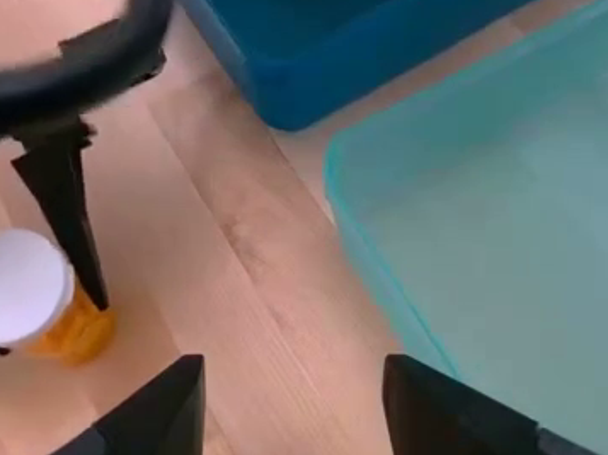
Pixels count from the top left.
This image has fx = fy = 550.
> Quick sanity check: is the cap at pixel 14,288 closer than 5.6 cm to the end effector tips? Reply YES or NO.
NO
